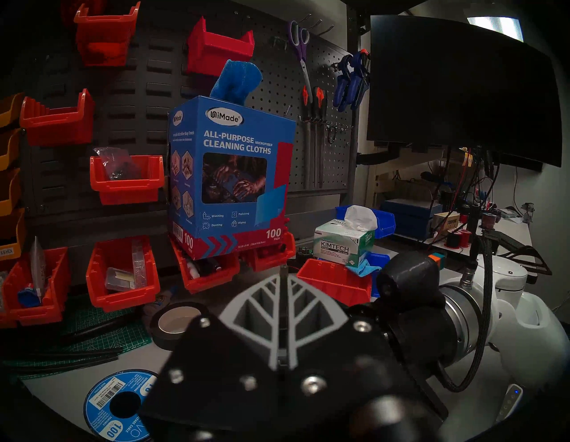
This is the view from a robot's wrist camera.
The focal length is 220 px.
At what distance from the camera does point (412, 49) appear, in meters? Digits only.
0.473
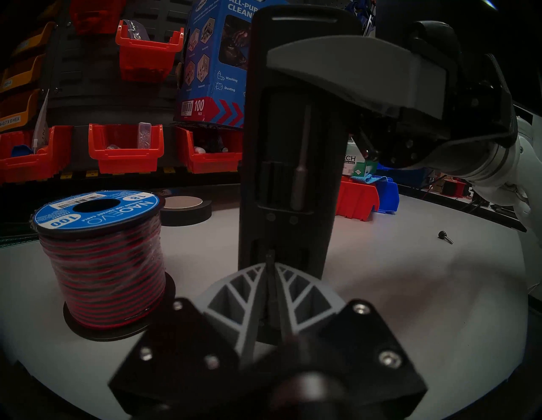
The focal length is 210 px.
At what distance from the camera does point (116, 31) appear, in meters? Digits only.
0.309
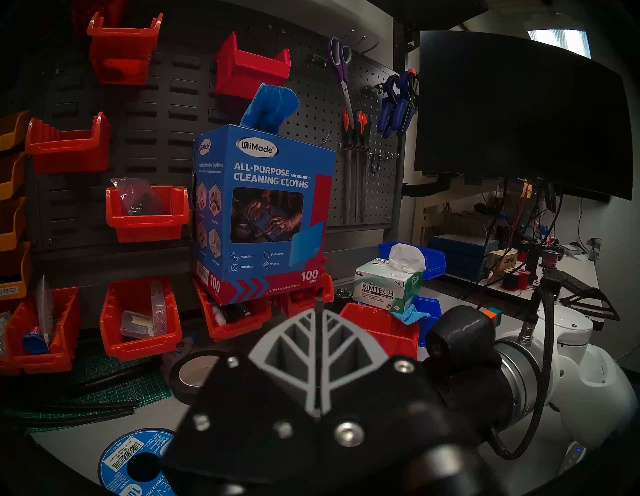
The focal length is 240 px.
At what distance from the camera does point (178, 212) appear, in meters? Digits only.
0.341
